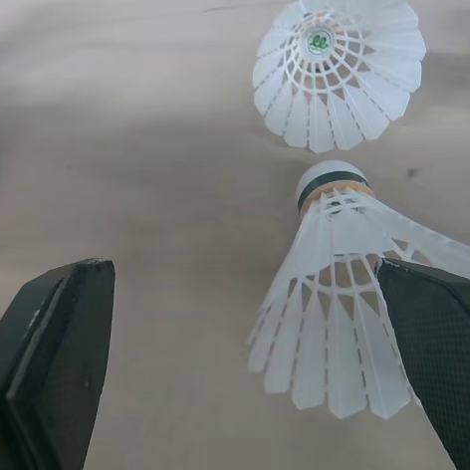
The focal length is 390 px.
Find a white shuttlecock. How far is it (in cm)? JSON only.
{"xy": [339, 67], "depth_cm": 17.3}
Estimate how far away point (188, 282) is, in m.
0.15
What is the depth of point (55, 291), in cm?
7.1
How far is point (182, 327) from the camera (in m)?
0.14
